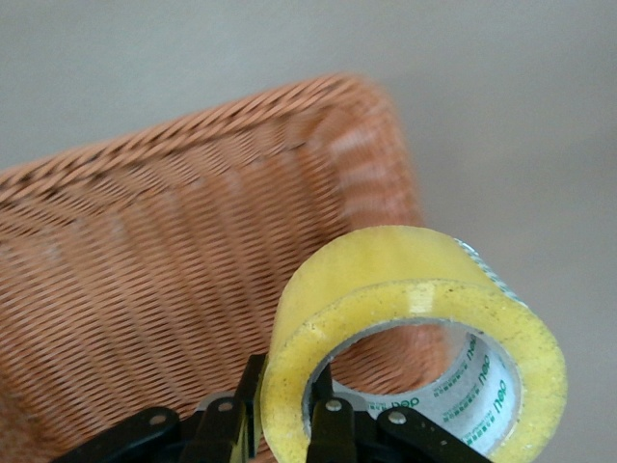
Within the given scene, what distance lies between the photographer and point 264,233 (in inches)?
10.91

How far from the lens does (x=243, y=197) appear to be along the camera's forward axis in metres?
0.267

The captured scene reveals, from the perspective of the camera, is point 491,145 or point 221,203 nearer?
point 221,203

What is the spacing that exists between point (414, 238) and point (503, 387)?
6.5 cm

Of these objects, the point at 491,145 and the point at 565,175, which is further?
the point at 565,175

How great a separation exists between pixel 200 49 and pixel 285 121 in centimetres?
8.1

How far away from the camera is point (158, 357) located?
286 mm

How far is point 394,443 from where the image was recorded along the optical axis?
103 mm

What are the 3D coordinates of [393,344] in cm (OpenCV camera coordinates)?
(6.5, 8.7, 29.6)

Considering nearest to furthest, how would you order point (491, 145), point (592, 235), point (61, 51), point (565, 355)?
point (61, 51)
point (491, 145)
point (592, 235)
point (565, 355)

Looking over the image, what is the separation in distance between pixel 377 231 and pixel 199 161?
0.442 ft

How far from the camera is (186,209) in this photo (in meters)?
0.261

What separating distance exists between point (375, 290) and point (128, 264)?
8.41 inches

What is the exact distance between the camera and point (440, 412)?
16.5 cm

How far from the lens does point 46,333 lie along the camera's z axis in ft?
0.865

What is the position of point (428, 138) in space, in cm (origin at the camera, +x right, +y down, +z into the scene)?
(9.1, -7.6, 29.0)

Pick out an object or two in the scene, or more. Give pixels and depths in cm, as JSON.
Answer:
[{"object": "yellow roll", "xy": [415, 338], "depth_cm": 27.4}, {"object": "brown tray", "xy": [145, 280], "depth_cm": 26.8}]

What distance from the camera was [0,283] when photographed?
9.81 inches
